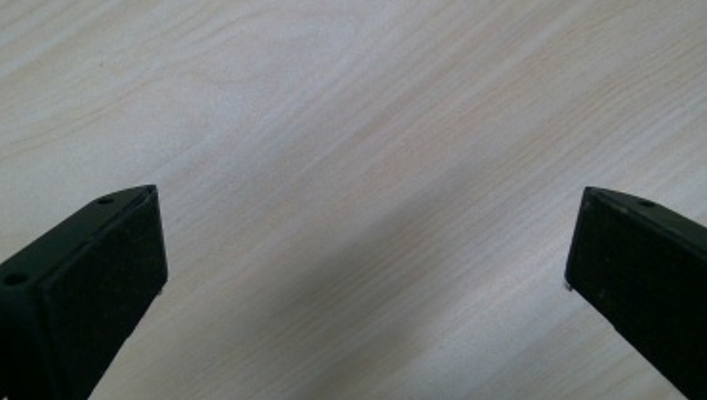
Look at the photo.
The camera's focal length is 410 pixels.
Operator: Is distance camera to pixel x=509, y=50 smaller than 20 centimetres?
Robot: yes
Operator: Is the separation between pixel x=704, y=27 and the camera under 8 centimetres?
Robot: no
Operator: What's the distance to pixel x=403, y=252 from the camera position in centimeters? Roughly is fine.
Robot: 14 centimetres
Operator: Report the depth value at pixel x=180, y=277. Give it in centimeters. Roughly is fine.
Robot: 14 centimetres
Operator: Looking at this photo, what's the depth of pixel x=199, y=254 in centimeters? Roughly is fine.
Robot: 14 centimetres
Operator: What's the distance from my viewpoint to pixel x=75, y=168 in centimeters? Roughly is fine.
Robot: 14 centimetres
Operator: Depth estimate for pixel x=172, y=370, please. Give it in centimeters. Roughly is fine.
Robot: 13 centimetres
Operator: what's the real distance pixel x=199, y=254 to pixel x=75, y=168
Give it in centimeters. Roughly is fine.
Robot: 5 centimetres
